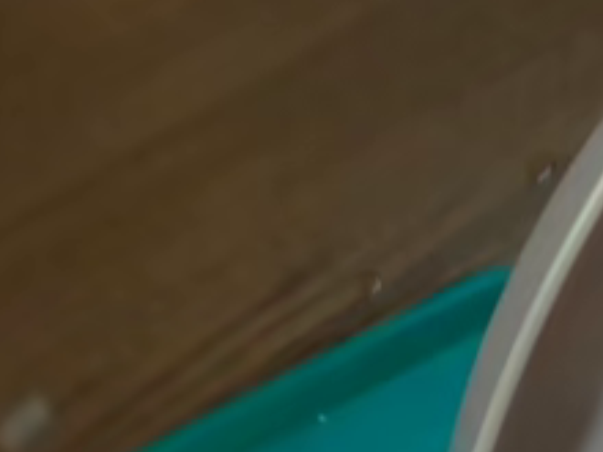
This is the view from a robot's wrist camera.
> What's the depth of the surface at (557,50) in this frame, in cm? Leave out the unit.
34.1
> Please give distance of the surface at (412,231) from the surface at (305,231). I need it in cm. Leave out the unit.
4.5
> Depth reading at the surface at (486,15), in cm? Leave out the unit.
36.0
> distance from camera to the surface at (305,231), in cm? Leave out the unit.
36.0
